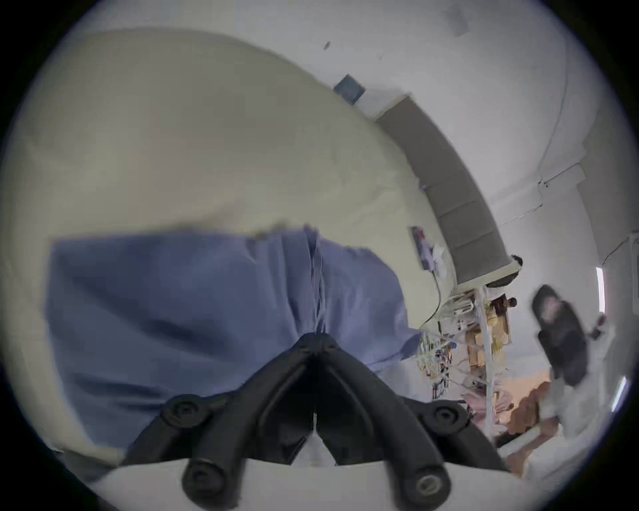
Pixel x=197, y=110 or pixel x=325, y=142, which one's closer? -> pixel x=197, y=110
From the viewpoint of this shot, is pixel x=382, y=183 under 50 inches away? -> yes
At what distance from the camera does pixel x=309, y=180 appear in inches? A rough figure will do. Number only. -> 13
From where this photo was taken, how far away is pixel x=258, y=255 in inches? A rough figure will do. Number only. -> 8
